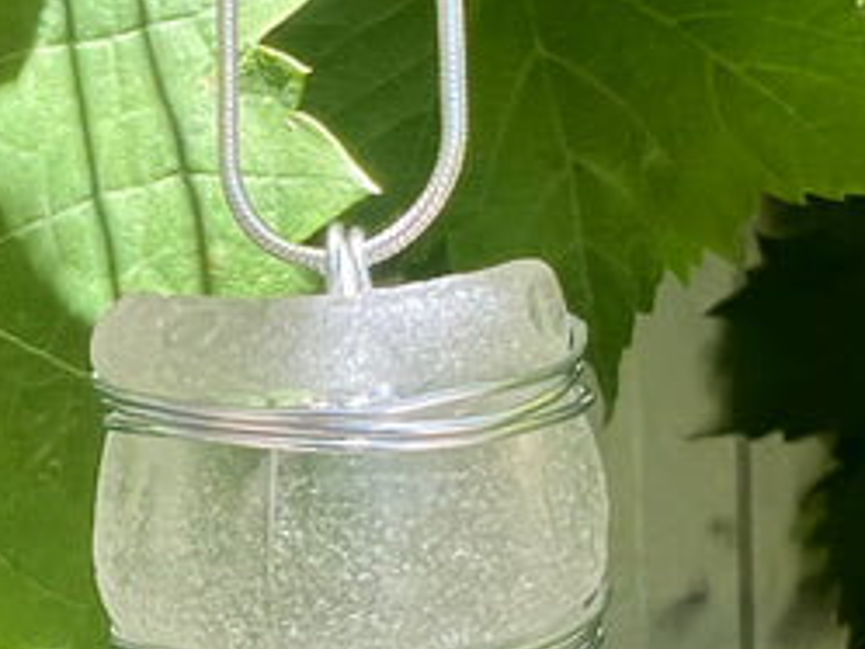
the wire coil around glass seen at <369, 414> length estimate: 1 inch.
